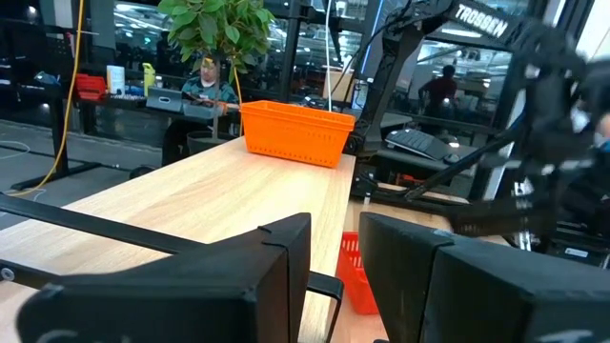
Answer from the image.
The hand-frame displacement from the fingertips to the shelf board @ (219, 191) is 93 mm left, 58 mm down and 170 mm forward.
